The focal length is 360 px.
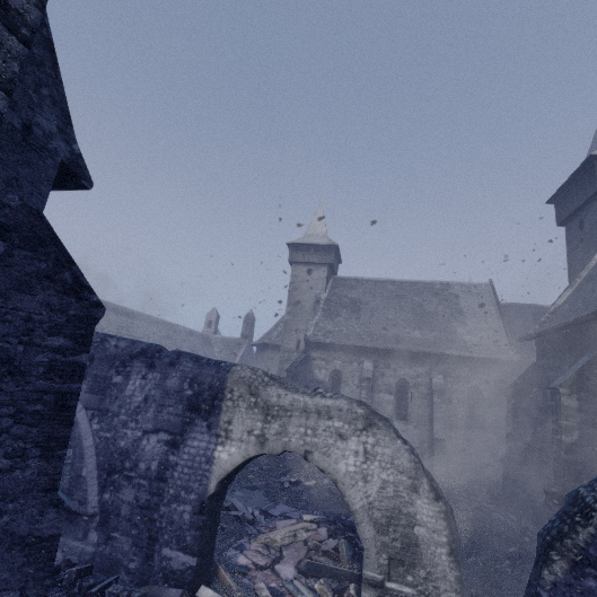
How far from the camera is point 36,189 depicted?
5.27m

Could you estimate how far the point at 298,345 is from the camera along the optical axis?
28429 mm

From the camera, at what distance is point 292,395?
22.8 ft

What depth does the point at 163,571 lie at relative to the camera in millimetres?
6802

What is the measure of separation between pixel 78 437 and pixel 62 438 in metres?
3.28

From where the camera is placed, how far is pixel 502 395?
22.6 meters

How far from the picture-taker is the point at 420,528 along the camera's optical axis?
5.76 m

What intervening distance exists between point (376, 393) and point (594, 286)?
14.0 meters

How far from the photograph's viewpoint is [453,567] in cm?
555

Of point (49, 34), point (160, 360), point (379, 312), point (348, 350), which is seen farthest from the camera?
point (379, 312)

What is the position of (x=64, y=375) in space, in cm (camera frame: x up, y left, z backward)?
(-108, 335, -523)

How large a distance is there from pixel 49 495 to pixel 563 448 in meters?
12.3

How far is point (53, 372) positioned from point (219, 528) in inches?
267

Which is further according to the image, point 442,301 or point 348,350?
point 442,301

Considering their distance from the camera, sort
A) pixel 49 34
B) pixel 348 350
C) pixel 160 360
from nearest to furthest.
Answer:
pixel 49 34 < pixel 160 360 < pixel 348 350

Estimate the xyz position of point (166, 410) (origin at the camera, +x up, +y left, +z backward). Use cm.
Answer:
(-226, 271, -754)

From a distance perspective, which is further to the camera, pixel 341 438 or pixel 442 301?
pixel 442 301

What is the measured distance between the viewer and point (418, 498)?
5.88 metres

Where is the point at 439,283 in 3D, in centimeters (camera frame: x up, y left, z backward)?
(125, -1125, -2886)

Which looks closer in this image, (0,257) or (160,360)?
(0,257)

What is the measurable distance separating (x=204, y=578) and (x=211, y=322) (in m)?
47.9

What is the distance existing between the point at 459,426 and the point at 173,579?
20204 mm

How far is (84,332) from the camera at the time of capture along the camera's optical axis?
5.40 metres
